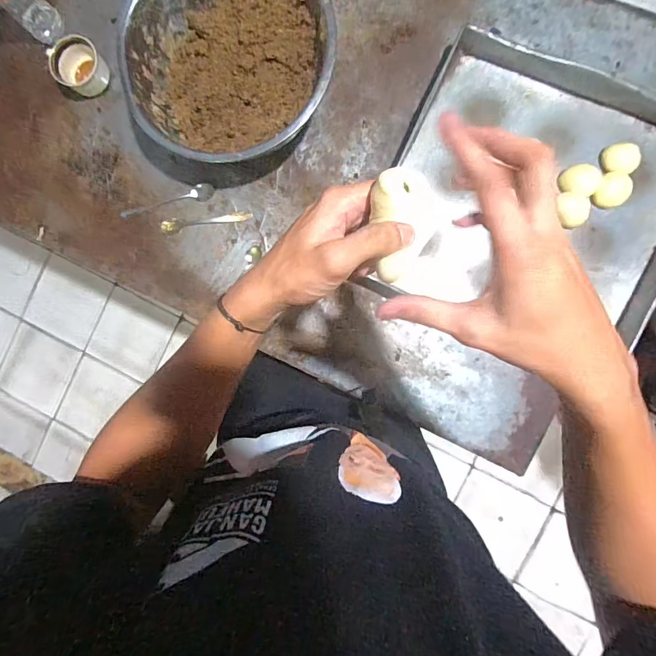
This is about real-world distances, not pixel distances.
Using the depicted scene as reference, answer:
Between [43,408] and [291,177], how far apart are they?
5.041ft

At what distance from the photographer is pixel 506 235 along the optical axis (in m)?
0.243

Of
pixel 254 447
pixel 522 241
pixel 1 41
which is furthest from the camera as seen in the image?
pixel 1 41

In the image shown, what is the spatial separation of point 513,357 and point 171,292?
0.657m

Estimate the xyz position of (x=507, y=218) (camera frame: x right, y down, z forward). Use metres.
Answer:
(0.108, -0.067, 0.242)

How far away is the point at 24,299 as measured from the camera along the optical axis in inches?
62.06

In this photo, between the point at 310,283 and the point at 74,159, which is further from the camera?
the point at 74,159

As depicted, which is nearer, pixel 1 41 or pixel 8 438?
pixel 1 41

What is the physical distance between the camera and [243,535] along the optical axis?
0.269 metres

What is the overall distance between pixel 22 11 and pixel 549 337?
3.353 ft

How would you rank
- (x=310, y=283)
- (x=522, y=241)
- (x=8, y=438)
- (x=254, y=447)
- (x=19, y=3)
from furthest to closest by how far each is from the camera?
(x=8, y=438) > (x=19, y=3) > (x=254, y=447) > (x=310, y=283) > (x=522, y=241)

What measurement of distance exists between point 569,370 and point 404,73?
0.666 meters

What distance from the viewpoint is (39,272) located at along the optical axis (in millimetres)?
1559

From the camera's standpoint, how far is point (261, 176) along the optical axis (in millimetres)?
720

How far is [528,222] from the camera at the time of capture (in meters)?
0.247

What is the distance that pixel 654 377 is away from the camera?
776 millimetres

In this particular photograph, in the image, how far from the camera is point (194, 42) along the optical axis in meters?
0.685

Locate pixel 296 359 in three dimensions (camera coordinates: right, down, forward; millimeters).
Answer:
(-61, 57, 748)

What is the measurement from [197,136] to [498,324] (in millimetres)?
656

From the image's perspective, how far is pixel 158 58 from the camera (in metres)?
0.674

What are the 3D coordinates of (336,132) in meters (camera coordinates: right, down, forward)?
(0.014, -0.365, 0.716)

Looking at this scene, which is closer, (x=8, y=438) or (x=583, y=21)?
(x=583, y=21)

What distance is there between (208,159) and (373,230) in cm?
47.2
